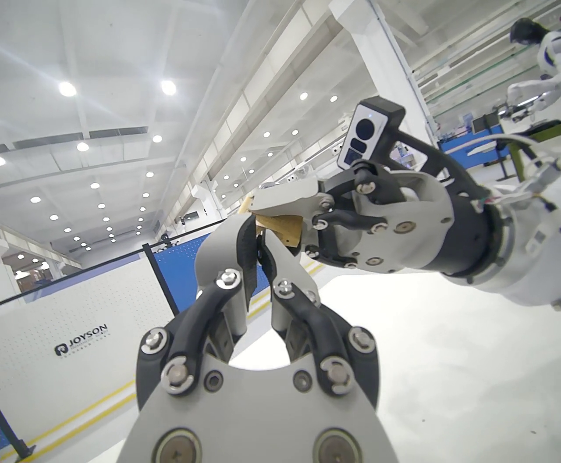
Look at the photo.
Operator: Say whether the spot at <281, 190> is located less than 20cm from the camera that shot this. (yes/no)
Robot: yes
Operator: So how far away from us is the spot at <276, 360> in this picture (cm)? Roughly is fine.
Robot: 48
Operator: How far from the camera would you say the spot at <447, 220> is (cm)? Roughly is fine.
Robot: 12
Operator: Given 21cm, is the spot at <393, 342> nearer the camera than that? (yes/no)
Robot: no
